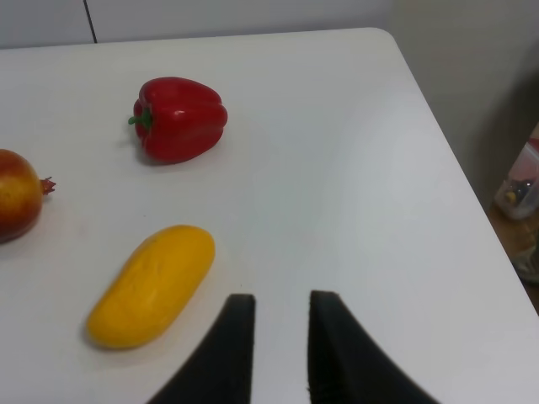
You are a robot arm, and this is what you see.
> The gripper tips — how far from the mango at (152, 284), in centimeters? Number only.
28.1
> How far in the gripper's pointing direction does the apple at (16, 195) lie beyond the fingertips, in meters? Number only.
0.302
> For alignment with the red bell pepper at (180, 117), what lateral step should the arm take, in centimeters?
8.6 left
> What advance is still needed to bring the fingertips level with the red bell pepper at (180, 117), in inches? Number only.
15.0
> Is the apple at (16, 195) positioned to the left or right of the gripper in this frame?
left
